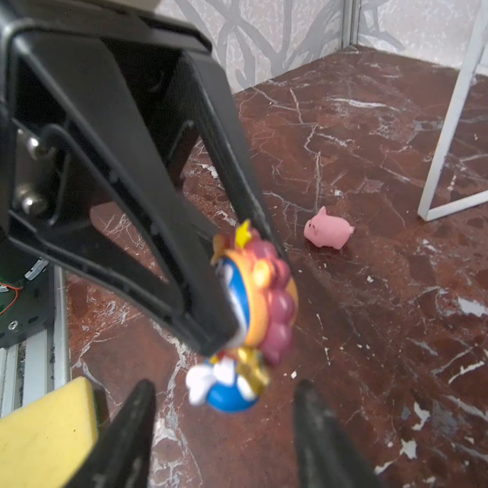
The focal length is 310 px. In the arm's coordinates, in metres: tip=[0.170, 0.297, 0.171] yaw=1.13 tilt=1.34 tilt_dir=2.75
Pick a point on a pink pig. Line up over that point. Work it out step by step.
Pink pig: pixel (326, 230)
Where the gripper would land: (216, 393)
Gap right in the picture ≈ 0.088 m
Gap up in the picture ≈ 0.193 m
Picture right, in the arm's axes = (cos(yaw), sin(yaw)) = (cos(1.13), sin(1.13)) = (0.427, 0.904)
Picture up, in the arm's axes = (-sin(yaw), cos(yaw)) = (-0.904, 0.427)
Move = gap right × picture right + gap up × picture up = 0.088 × (0.427, 0.904) + 0.193 × (-0.904, 0.427) = (-0.137, 0.162) m
New position = tip + move = (0.170, 0.297) + (-0.137, 0.162) = (0.033, 0.459) m
Distance to move = √((-0.137)² + 0.162²) = 0.212 m
Lined up before the move (within 0.02 m)? 0.212 ≥ 0.02, so no
